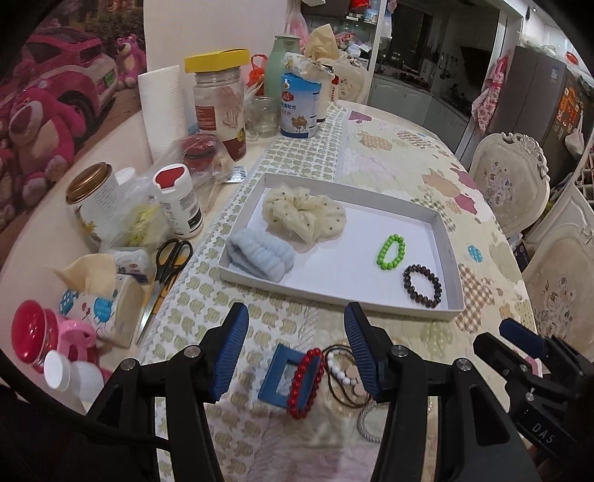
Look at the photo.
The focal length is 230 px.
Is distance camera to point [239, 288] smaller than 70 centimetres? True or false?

true

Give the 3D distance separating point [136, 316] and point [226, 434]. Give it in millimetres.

~185 millimetres

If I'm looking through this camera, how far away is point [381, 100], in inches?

~101.5 inches

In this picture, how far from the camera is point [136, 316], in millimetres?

~238 millimetres

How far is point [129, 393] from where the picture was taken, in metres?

~0.049 metres

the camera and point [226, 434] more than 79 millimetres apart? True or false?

true

